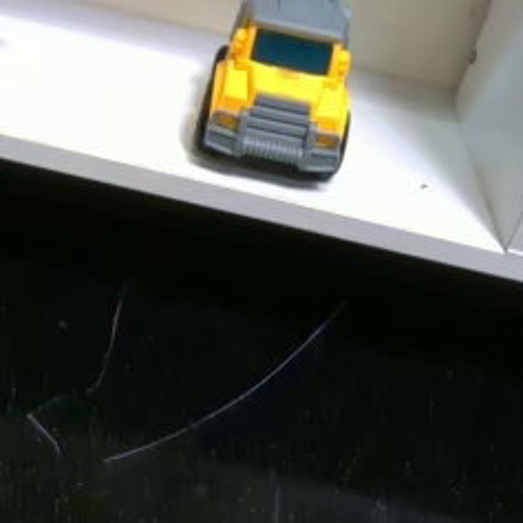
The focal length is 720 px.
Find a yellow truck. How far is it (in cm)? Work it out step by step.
Location: (274, 120)
Edge pixels: (219, 53), (345, 83)
Apparent size = √((345 - 219)² + (83 - 53)²) = 130 px
Physical size ≈ 5.5 cm
Depth = focal length × physical size / apparent size = 720 × 5.5 / 130 = 30.5 cm
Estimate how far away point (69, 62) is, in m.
0.37
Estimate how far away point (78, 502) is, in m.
0.27
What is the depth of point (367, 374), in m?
0.36
